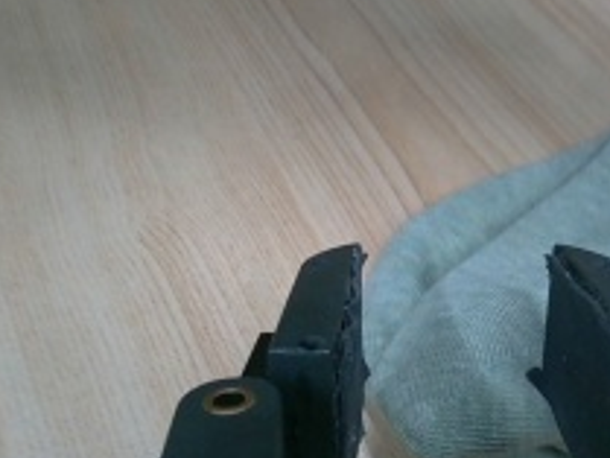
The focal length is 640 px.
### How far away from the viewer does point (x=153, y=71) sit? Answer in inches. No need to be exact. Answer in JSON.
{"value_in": 8}

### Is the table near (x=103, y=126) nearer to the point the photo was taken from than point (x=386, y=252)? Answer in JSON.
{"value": false}

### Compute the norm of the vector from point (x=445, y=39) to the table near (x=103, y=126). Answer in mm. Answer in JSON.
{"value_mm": 100}

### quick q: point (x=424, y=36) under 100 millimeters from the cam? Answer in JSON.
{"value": false}

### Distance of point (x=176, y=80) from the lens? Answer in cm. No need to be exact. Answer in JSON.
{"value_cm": 19}

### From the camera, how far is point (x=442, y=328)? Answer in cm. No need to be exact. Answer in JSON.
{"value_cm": 11}

